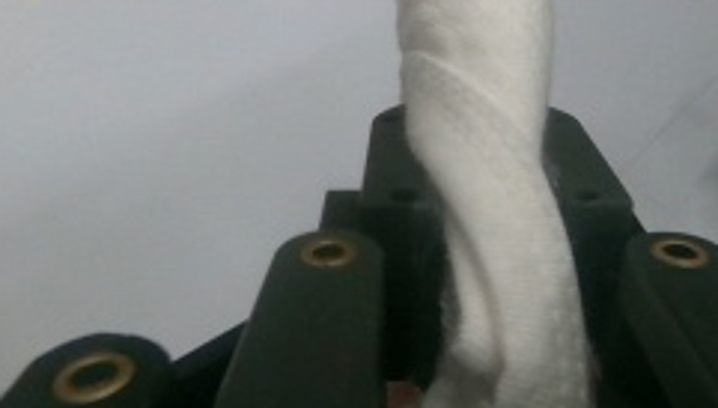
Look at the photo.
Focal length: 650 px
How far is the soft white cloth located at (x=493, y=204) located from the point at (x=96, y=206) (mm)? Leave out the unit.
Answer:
256
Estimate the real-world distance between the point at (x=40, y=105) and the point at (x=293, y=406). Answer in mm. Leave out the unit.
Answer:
315
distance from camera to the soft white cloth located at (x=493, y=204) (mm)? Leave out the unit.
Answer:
83
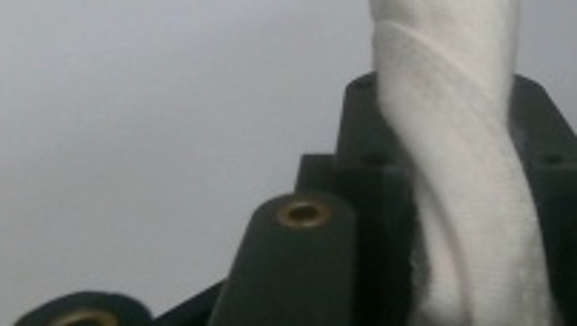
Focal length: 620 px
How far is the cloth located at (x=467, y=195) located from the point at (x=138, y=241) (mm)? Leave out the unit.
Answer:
215
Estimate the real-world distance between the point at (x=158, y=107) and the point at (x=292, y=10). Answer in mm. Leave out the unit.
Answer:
99
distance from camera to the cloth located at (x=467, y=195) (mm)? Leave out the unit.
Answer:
81
